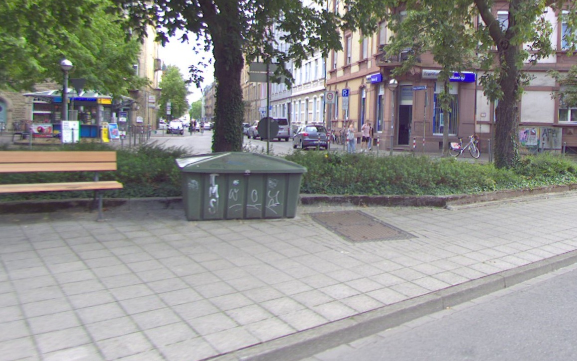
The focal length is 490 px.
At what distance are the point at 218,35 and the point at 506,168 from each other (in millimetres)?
6645

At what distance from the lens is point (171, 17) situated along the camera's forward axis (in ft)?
33.6

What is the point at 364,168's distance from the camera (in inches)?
375

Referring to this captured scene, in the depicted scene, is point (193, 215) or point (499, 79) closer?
point (193, 215)

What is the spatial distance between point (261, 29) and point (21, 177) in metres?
5.28

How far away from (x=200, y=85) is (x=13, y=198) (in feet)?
16.5

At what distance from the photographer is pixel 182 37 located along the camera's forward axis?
903 cm

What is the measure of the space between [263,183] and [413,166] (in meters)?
3.55

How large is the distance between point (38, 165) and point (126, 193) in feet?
4.15

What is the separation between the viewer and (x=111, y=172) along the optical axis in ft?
25.1

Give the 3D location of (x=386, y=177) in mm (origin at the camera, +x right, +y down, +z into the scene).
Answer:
(1716, -53, 8506)

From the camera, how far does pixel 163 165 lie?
8.31m

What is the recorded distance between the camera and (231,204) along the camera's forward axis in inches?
272

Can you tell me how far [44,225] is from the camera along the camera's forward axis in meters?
6.42

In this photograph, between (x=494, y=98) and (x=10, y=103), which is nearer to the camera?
(x=494, y=98)

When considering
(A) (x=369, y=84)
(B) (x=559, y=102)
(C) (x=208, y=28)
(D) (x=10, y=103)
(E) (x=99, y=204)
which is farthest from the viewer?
(D) (x=10, y=103)

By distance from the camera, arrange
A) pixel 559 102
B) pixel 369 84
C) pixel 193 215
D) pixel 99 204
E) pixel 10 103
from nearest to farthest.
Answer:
pixel 193 215, pixel 99 204, pixel 559 102, pixel 369 84, pixel 10 103

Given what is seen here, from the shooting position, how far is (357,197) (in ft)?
26.8

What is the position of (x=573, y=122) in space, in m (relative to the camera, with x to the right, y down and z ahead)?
(14.92, -2.83, 24.06)

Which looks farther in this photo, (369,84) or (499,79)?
(369,84)

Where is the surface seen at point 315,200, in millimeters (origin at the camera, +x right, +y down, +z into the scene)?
(456, 319, 8099)

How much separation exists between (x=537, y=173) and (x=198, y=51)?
322 inches

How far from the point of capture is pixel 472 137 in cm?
2251
